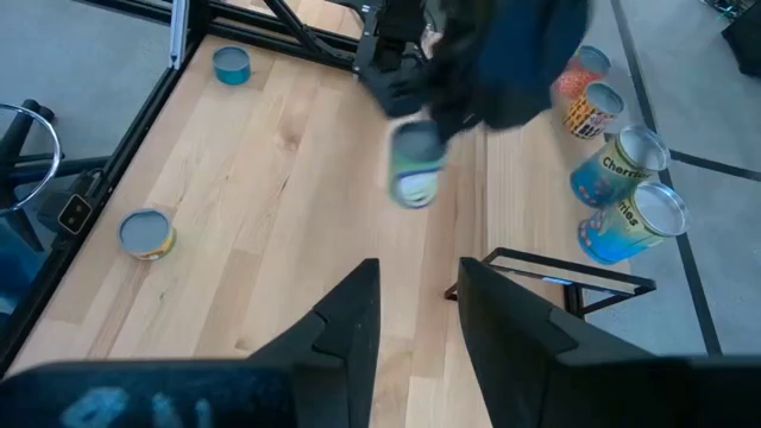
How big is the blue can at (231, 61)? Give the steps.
Real span ≈ 7.3 cm
Edges: (229, 45), (234, 84)
Apparent span = √((234 - 229)² + (84 - 45)²) = 39 px
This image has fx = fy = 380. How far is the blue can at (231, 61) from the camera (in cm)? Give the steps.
Distance = focal length · real span / apparent span = 380 · 7.3 / 39 = 71.1 cm
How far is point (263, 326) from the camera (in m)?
0.511
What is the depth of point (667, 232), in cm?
40.7
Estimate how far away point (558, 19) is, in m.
0.214
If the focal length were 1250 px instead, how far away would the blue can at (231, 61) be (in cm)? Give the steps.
Distance = focal length · real span / apparent span = 1250 · 7.3 / 39 = 234.0 cm
